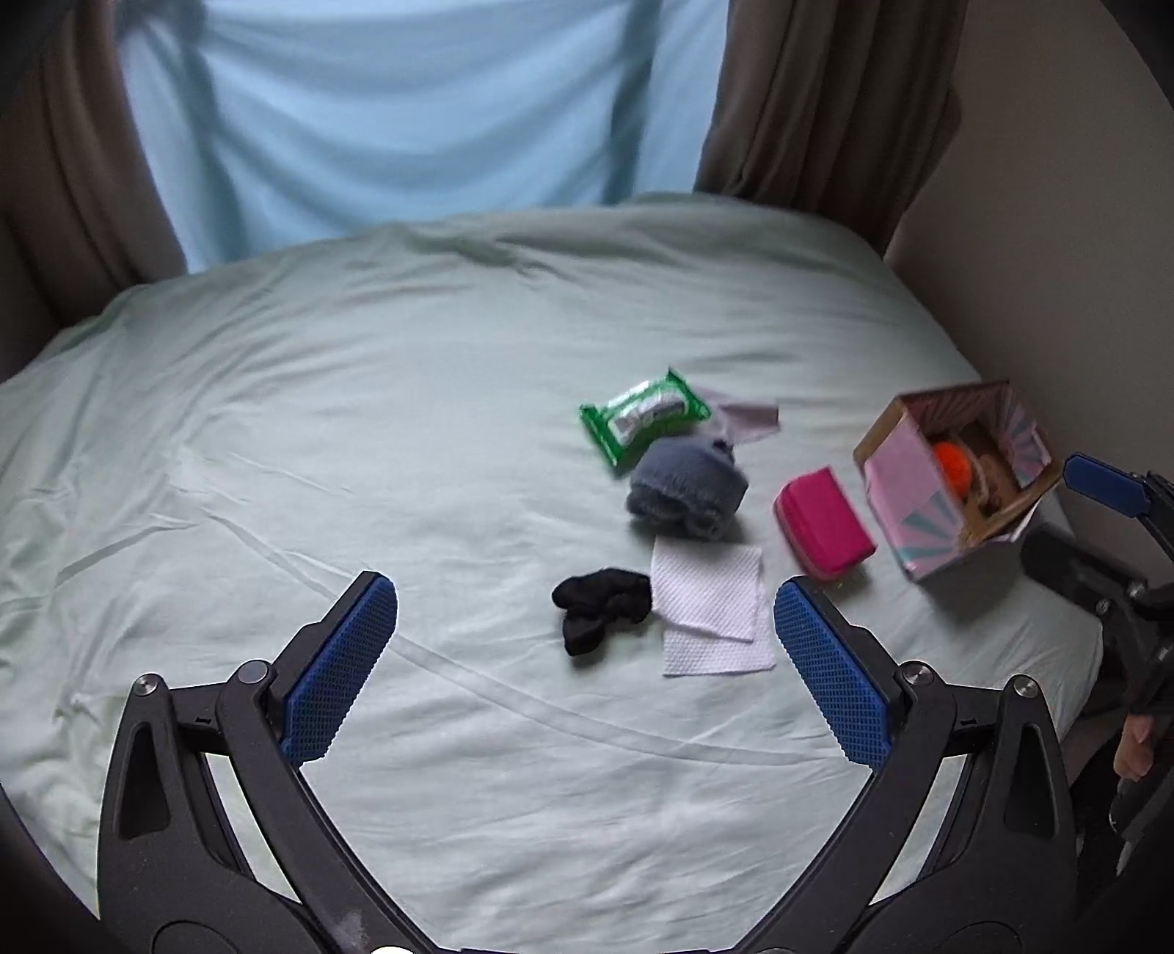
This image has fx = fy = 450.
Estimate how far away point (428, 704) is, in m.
0.269
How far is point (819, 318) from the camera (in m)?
0.597
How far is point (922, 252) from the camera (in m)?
0.747
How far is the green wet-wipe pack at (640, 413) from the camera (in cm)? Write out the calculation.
Actual size ≈ 10.6 cm
Edge pixels: (594, 440), (688, 387)
Size in the image = sqrt((688 - 594)^2 + (440 - 387)^2) = 108 px
Depth = focal length * actual size / size in the image = 450 * 10.6 / 108 = 44.2 cm
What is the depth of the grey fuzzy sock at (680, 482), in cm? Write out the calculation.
Actual size ≈ 9.4 cm
Edge pixels: (632, 472), (743, 496)
Size in the image = sqrt((743 - 632)^2 + (496 - 472)^2) = 114 px
Depth = focal length * actual size / size in the image = 450 * 9.4 / 114 = 37.1 cm
